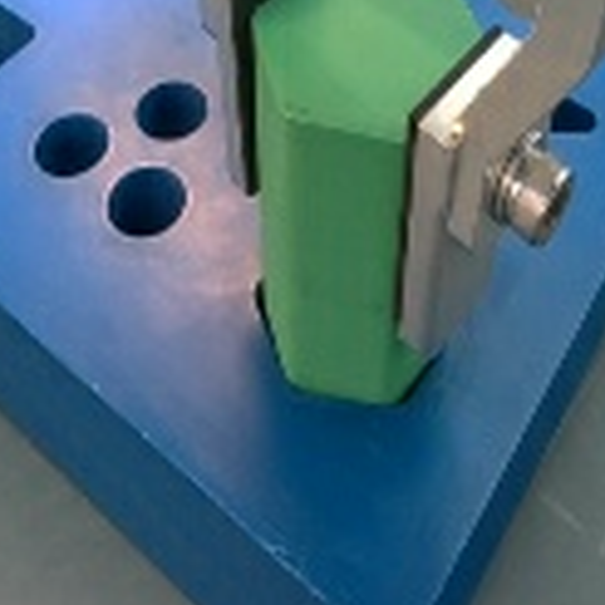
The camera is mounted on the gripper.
The camera depth at the surface at (51, 209) is 185 millimetres.
The camera depth at the surface at (302, 479) is 147 millimetres.
The camera depth at the surface at (36, 27) is 224 millimetres.
The camera depth at the surface at (346, 292) is 137 millimetres.
The camera depth at the surface at (504, 76) is 110 millimetres.
The camera depth at the surface at (459, 602) is 167 millimetres.
Looking through the camera, the surface at (479, 464) is about 149 millimetres away.
